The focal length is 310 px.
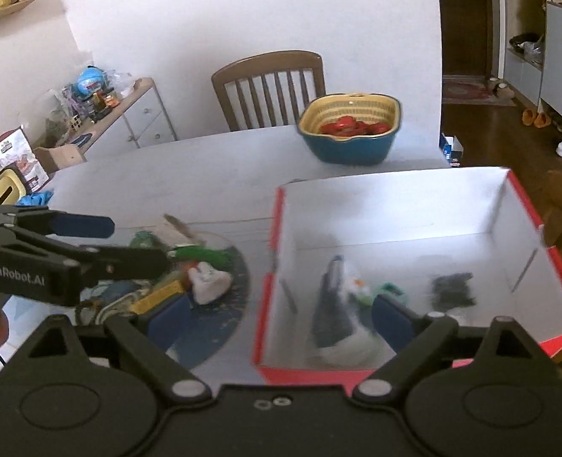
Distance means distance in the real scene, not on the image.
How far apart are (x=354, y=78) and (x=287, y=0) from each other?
44.2 cm

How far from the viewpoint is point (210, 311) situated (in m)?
0.393

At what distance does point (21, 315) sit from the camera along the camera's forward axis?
1.475 ft

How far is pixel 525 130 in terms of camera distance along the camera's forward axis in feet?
5.721

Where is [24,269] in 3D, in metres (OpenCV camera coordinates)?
(-0.120, 0.020, 0.110)

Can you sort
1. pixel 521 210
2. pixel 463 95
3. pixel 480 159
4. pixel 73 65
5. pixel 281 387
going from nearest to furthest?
1. pixel 281 387
2. pixel 521 210
3. pixel 73 65
4. pixel 480 159
5. pixel 463 95

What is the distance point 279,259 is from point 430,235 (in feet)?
0.730

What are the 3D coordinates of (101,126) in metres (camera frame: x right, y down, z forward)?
(-0.682, -0.381, 1.010)

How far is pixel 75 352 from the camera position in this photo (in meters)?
0.061

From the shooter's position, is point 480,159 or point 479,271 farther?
point 480,159

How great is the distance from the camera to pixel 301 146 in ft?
2.042

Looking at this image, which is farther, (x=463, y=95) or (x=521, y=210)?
(x=463, y=95)

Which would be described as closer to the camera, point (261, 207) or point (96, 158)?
point (261, 207)

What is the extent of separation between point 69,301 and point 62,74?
4.989 ft

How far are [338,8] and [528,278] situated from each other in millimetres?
1196

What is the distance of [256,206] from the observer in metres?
0.521

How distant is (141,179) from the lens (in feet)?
2.235

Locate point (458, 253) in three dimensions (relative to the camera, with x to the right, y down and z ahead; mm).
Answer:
(233, 33, 366)

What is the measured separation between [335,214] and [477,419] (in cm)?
34.7

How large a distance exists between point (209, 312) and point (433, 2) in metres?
1.347

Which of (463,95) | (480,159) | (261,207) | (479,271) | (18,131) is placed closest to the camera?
(479,271)

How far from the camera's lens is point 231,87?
1.253 m

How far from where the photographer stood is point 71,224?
21.9cm
